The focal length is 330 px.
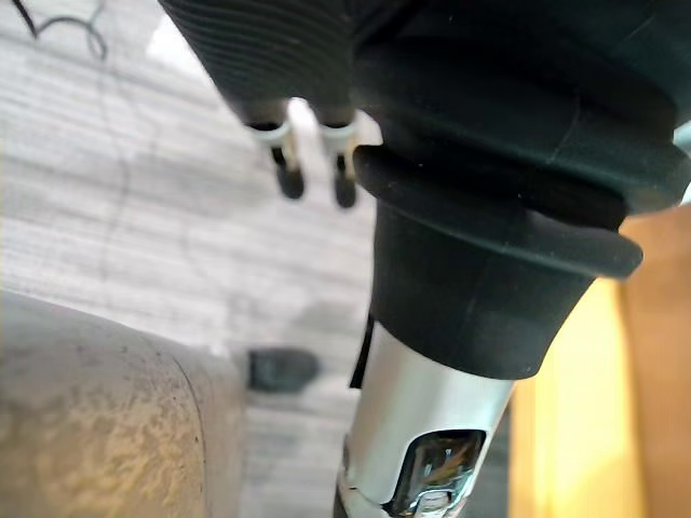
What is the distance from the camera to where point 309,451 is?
0.484m

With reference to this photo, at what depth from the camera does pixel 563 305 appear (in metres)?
0.066

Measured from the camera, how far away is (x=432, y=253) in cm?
6.6

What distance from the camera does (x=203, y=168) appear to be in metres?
0.551

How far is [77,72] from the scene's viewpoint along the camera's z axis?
528mm

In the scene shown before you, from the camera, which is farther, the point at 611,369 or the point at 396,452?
the point at 611,369

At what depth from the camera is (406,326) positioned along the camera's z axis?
0.244ft

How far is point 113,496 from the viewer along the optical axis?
0.331 ft

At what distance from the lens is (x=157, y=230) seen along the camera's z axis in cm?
50.2

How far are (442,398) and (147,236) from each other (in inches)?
21.42

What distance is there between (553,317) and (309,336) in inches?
19.18

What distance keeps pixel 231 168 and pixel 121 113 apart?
0.189 m

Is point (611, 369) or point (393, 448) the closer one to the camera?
point (393, 448)

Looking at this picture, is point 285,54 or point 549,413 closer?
point 285,54

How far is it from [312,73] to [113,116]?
621mm

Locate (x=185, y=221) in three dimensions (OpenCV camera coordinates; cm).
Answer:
(-27.1, -7.5, 51.8)

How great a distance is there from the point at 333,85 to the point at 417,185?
4.5 cm

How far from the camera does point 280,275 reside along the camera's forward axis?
0.541 meters

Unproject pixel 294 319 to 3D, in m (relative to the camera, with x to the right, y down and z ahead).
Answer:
(-0.100, 0.083, 0.529)

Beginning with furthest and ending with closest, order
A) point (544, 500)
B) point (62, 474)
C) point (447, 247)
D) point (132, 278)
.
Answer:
point (132, 278), point (544, 500), point (62, 474), point (447, 247)

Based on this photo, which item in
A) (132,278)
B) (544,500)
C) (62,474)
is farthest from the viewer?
(132,278)

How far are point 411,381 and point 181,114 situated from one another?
0.654 metres

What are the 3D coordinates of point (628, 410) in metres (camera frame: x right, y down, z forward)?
(0.352, 0.182, 0.418)
